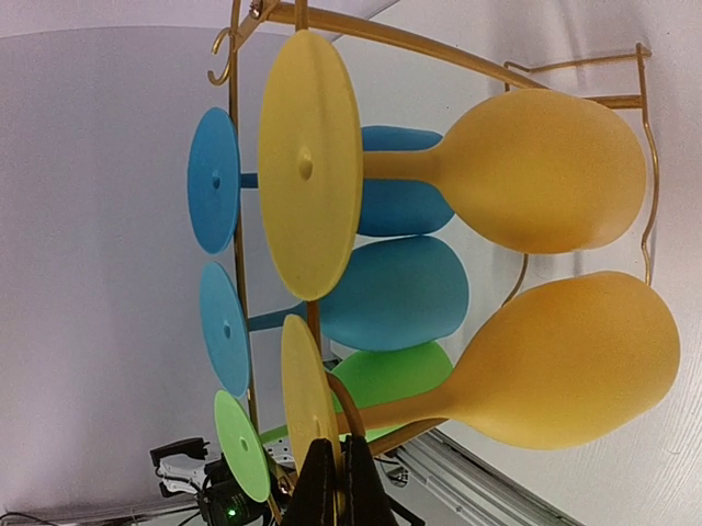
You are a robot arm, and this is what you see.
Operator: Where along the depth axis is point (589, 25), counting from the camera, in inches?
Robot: around 11 inches
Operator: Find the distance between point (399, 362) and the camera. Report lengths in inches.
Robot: around 11 inches
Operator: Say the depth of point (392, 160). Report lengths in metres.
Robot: around 0.12 metres
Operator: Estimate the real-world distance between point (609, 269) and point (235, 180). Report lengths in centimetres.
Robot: around 35 centimetres
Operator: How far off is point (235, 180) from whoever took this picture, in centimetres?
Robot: around 16 centimetres
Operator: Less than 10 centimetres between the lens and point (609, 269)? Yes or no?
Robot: no
